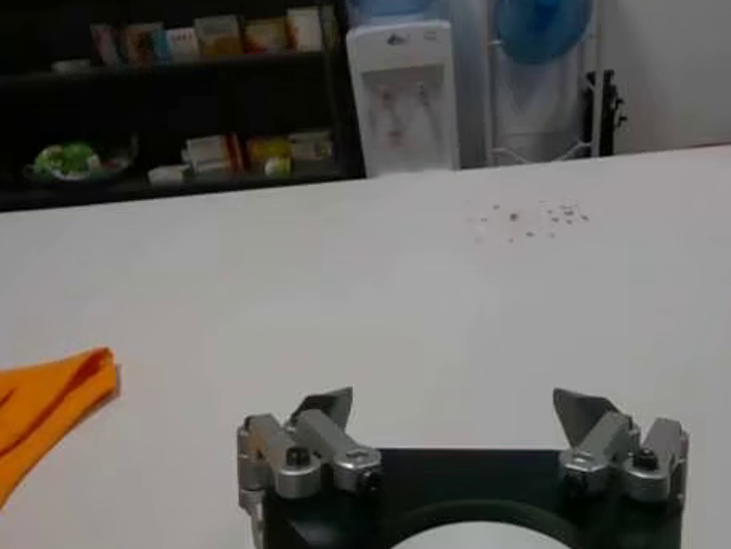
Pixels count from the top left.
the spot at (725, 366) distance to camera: 1 ft
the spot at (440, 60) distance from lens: 5 ft
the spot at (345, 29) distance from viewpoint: 6 ft
